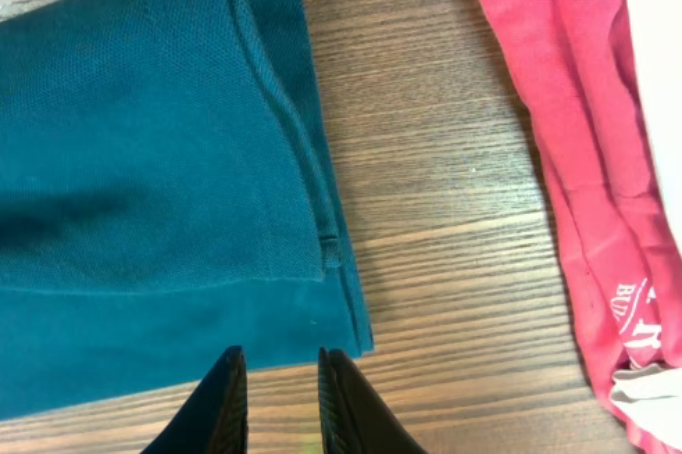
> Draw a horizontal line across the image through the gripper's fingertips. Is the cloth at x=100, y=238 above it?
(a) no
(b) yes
b
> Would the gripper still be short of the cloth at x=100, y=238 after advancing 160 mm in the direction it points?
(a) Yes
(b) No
b
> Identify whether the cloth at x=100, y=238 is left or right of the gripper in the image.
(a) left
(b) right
a
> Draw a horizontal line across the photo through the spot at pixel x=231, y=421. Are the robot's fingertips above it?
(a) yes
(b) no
a
